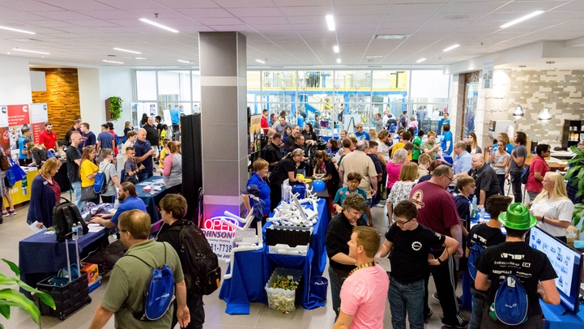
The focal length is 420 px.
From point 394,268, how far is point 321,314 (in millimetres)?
1541

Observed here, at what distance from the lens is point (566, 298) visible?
3.00 metres

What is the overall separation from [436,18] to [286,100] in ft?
43.6

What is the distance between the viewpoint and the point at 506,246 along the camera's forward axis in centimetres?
267

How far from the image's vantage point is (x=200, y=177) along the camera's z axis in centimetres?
732

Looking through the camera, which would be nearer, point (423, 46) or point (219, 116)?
point (219, 116)

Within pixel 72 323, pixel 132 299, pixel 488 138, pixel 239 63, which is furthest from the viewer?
pixel 488 138

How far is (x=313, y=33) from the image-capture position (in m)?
7.06

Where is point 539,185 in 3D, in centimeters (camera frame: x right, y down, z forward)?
(385, 32, 663)

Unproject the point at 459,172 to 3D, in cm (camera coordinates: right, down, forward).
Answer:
(282, 13, 714)

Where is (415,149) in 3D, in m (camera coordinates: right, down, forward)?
(2.65, -0.32, 9.09)

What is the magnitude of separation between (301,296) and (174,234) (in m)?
1.92

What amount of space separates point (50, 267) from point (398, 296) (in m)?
3.70

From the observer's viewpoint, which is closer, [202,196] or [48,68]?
[202,196]

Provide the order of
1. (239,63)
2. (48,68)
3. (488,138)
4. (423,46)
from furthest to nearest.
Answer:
(48,68), (488,138), (423,46), (239,63)

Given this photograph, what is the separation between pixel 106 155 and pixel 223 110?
192 centimetres

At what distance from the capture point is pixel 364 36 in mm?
7488

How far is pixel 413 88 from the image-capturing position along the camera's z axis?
1738 centimetres

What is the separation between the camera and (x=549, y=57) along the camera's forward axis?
26.4ft

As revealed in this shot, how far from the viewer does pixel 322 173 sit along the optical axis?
7.78 metres

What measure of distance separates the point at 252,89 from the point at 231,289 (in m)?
15.2

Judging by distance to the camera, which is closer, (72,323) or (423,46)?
(72,323)

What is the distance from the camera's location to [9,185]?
25.4 feet
